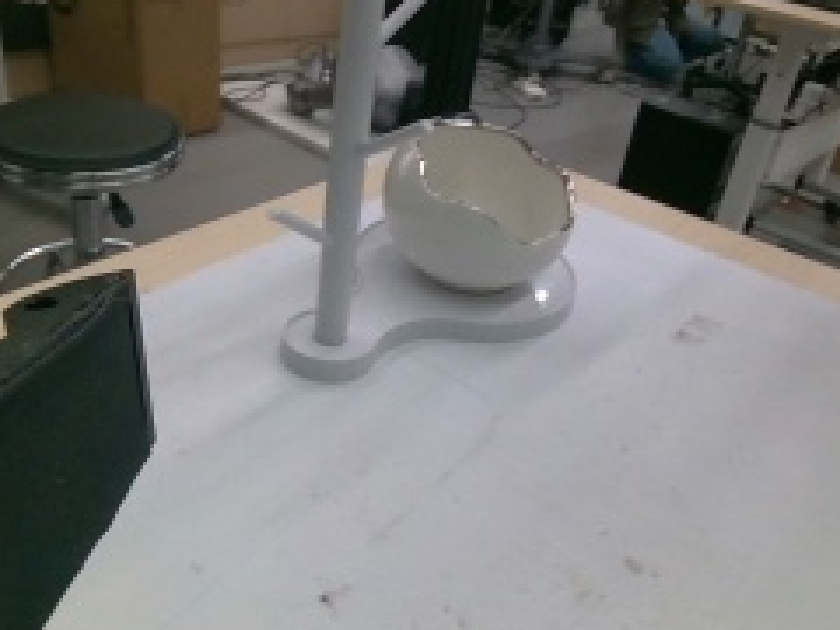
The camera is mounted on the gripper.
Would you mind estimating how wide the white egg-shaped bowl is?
~13.5 cm
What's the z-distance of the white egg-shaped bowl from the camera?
~48.4 cm
